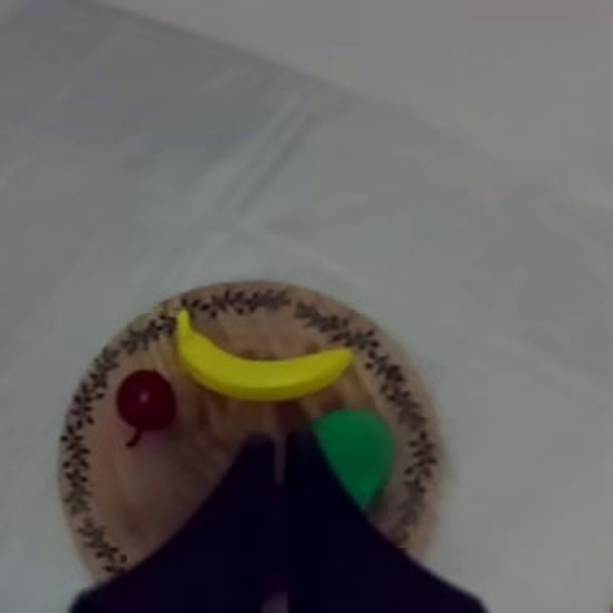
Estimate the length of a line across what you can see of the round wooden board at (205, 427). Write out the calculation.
Physical span ~ 30.1 cm
Edges: (61, 438), (433, 410)
Apparent span = sqrt((433 - 61)**2 + (438 - 410)**2) = 373 px
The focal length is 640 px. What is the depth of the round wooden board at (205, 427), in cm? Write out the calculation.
Distance = focal length * physical span / apparent span = 640 * 30.1 / 373 = 51.6 cm
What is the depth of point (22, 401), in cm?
51.0
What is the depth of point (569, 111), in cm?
53.3
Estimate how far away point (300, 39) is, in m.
0.631
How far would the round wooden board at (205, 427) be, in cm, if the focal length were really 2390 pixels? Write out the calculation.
Distance = focal length * physical span / apparent span = 2390 * 30.1 / 373 = 192.9 cm
